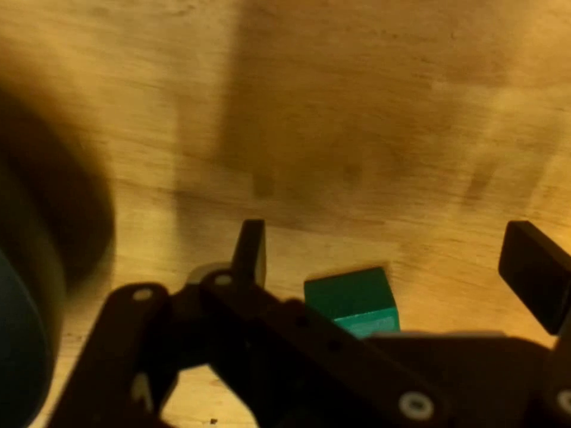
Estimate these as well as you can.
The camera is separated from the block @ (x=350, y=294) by 201 millimeters.
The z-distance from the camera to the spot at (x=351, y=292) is 202 millimeters.
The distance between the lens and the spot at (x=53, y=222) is 191 millimeters.
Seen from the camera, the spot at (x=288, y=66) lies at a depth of 162 millimeters.
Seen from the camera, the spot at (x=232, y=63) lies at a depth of 161 millimeters.
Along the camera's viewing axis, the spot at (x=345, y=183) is 186 millimeters out.
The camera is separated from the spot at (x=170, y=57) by 160 millimeters.
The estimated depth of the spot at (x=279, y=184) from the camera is 185 millimeters.
